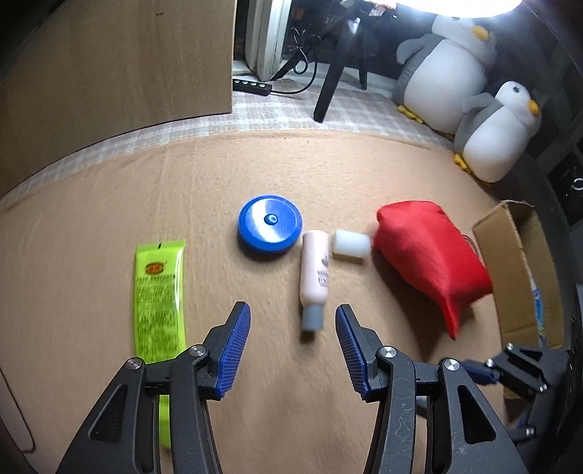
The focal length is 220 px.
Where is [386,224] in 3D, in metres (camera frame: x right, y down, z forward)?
(0.073, -0.019, 0.166)

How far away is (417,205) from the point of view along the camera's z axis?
178 millimetres

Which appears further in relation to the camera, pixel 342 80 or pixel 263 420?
pixel 342 80

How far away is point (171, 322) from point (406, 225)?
0.19 m

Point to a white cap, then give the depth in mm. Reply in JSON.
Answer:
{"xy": [351, 244], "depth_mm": 177}

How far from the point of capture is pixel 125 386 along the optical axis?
5.2 cm

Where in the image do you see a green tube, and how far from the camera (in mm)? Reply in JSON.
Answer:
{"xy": [159, 295], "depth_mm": 138}

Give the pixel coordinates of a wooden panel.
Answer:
(120, 62)

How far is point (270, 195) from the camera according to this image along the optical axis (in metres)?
0.18

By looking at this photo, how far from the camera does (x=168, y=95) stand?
7.67 inches

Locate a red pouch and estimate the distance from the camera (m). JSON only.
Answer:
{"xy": [430, 252], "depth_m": 0.146}

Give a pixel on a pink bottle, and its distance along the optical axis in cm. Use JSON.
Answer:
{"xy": [315, 271], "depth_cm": 15.5}

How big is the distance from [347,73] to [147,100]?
347 millimetres

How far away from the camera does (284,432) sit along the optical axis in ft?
0.40

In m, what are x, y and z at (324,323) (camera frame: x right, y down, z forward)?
(0.024, 0.056, 0.160)

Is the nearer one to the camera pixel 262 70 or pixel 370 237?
pixel 370 237

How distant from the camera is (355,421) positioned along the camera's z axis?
0.13m

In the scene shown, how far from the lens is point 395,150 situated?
0.26 m

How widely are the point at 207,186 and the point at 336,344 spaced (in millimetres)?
174

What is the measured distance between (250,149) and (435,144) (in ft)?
1.03

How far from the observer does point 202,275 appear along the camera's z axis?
0.524 feet

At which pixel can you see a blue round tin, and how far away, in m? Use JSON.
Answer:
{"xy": [270, 227], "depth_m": 0.169}

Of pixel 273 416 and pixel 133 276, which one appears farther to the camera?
pixel 133 276
